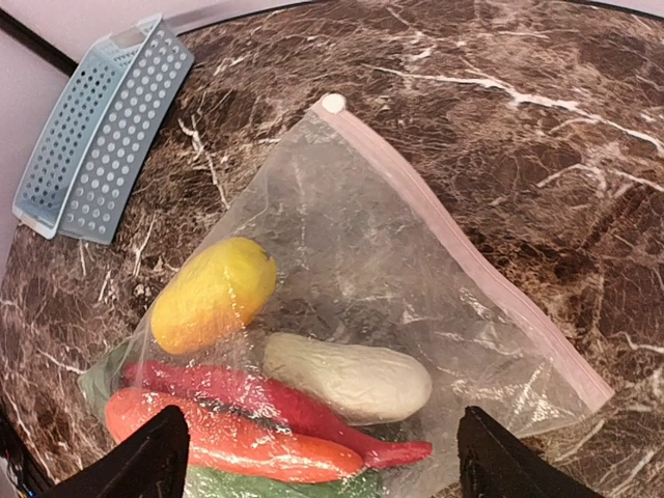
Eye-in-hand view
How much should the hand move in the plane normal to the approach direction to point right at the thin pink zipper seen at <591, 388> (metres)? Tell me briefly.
You'd move 0.139 metres right and 0.037 metres down.
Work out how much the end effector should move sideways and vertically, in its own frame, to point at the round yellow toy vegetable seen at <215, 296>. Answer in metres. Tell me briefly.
The gripper should go 0.063 metres left and 0.023 metres down.
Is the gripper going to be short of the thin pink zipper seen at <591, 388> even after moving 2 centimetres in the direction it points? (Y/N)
Y
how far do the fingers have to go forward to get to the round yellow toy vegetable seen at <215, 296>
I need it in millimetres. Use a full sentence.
Measured along the approach axis, the fingertips are short of the round yellow toy vegetable seen at <215, 296> by 106 millimetres.
